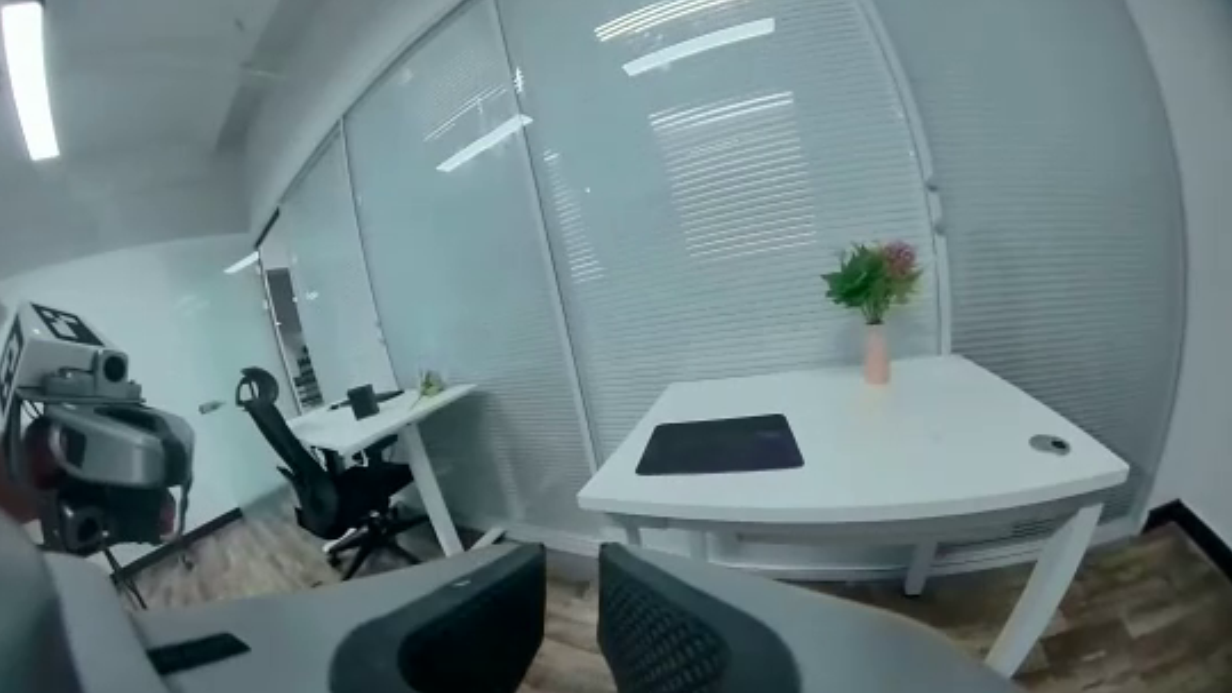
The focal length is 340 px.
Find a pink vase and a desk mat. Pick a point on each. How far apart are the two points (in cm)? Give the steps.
Pink vase: at (876, 357), depth ≈ 62.7 cm
Desk mat: at (721, 447), depth ≈ 57.5 cm
Difference across the image ≈ 44.2 cm
Depth difference = 62.7 − 57.5 = 5.2 cm
Total distance = √(difference across the image² + depth difference²) = √(44.2² + 5.2²) = 44.5 cm
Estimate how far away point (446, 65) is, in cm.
111.8
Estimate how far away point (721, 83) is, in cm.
75.5
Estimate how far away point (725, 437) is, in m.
0.606
